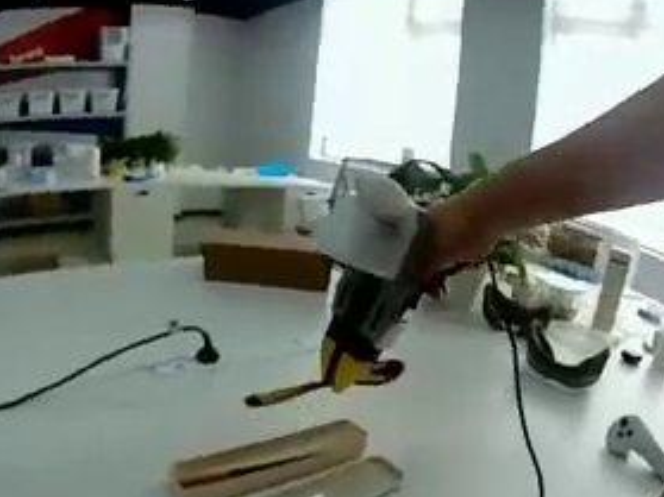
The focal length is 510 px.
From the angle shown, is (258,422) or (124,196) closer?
(258,422)

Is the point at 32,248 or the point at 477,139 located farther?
the point at 32,248

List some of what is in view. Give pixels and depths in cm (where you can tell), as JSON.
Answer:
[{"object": "white controller", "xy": [629, 445], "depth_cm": 61.8}, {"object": "black cable", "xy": [13, 403]}, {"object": "utensil", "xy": [305, 386]}, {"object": "case", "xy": [277, 474], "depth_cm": 48.7}]

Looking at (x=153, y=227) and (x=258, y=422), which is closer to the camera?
(x=258, y=422)

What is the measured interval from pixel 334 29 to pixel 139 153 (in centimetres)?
234.0

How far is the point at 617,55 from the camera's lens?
2391 millimetres

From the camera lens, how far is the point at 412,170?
3.905 feet

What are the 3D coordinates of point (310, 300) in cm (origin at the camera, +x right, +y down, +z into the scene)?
(-4.7, 11.5, 110.3)

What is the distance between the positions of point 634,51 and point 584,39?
1.110ft

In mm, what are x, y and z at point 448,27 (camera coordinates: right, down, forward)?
(899, -1714, 3526)

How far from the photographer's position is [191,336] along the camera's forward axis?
834mm

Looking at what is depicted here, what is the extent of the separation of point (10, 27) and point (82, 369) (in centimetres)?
616.3

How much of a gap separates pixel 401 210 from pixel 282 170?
4077mm

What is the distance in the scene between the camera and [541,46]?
273.5 cm

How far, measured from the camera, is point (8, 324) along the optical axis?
0.784m

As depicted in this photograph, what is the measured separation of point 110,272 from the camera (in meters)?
1.146

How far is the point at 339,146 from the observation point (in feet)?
15.419

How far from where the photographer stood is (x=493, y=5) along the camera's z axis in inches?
117.52
